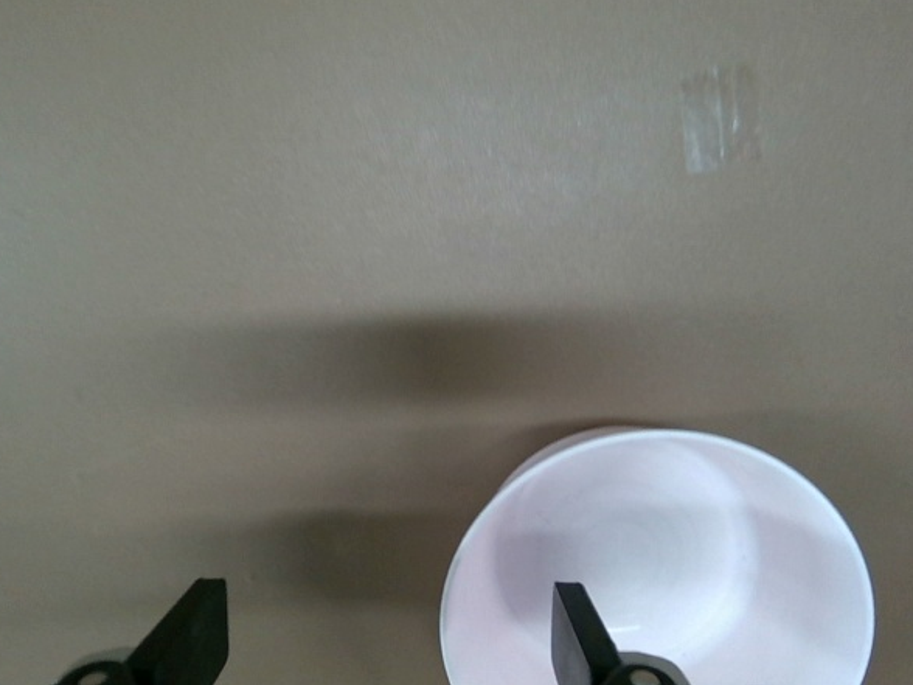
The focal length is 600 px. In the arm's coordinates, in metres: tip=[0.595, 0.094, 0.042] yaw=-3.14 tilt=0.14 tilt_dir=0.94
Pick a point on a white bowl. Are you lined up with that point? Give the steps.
White bowl: pixel (719, 566)
Spot straight below the gripper: (411, 515)
Error right in the picture ≈ 0.107 m
Error up in the picture ≈ -0.016 m
Picture right, in the arm's axes = (cos(yaw), sin(yaw)) = (cos(-3.14), sin(-3.14)) = (-1.000, -0.002)
Picture up, in the arm's axes = (-sin(yaw), cos(yaw)) = (0.002, -1.000)
Move = error right * picture right + error up * picture up = 0.107 * (-1.000, -0.002) + (-0.016) * (0.002, -1.000) = (-0.107, 0.016) m
New position = tip + move = (0.595, 0.094) + (-0.107, 0.016) = (0.488, 0.110) m
Length of the move = sqrt((-0.107)^2 + 0.016^2) = 0.108 m
Lined up (within 0.02 m)? 0.108 >= 0.02, so no
